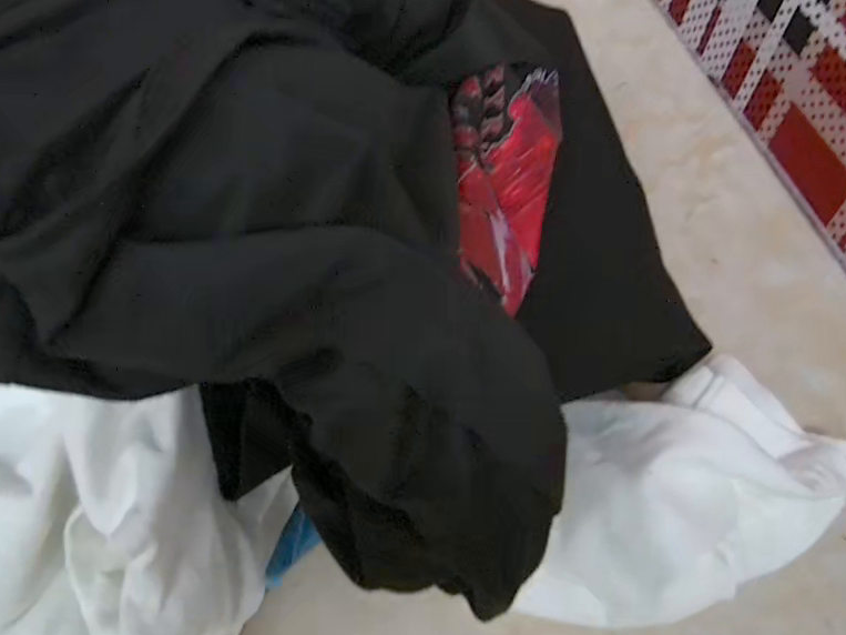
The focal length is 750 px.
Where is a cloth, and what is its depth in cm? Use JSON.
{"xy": [704, 489], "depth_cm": 26.8}
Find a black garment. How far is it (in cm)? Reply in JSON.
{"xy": [180, 72], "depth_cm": 18.3}
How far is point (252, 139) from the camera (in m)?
0.194
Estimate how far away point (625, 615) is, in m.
0.283
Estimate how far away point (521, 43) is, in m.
0.270
